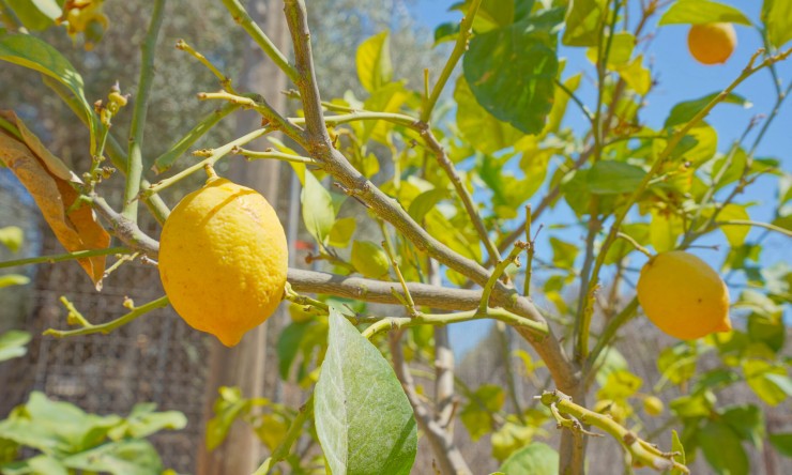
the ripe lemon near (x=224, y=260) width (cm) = 6.6
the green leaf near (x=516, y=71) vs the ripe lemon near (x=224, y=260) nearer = ripe lemon
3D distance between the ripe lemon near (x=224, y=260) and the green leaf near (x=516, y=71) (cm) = 31.8
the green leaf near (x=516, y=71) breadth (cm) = 7.0
